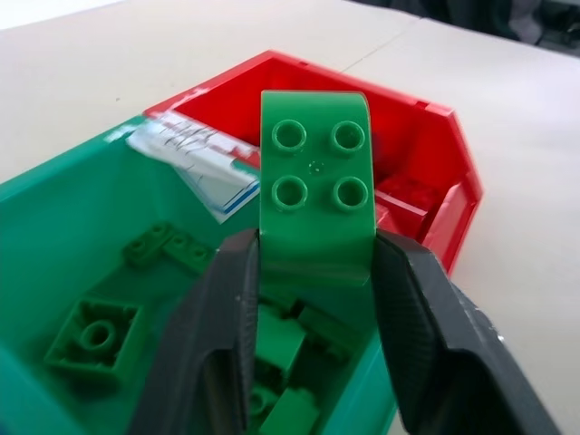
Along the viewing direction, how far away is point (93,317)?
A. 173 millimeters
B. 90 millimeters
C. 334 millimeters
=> A.
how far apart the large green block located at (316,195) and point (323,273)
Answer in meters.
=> 0.022 meters
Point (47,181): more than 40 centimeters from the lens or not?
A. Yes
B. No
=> B.
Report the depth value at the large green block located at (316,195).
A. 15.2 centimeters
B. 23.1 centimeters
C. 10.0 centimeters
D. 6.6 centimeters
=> C.
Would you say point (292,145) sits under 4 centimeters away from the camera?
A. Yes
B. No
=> B.
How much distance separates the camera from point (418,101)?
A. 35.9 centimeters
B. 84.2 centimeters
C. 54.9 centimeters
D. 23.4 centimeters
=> D.
